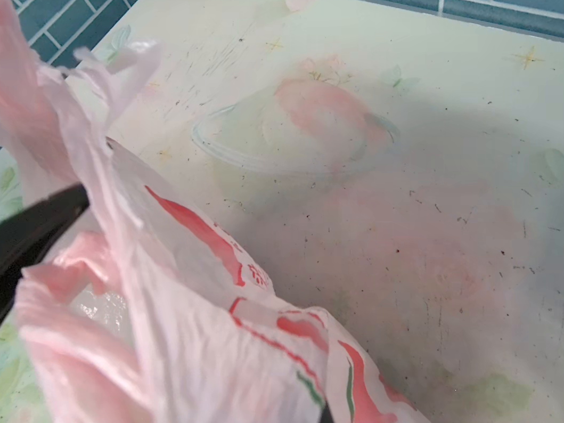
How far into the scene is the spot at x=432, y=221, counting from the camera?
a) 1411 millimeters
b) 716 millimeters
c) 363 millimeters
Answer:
c)
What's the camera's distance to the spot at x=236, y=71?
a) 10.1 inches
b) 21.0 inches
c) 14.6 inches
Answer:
b)
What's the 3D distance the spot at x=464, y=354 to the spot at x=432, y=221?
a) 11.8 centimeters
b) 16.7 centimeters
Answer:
a)
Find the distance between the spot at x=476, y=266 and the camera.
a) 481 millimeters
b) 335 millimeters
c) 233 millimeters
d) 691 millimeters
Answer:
b)
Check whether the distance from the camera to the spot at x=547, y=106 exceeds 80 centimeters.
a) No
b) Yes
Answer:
a)
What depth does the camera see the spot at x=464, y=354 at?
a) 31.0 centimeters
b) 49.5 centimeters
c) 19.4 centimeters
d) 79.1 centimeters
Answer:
a)
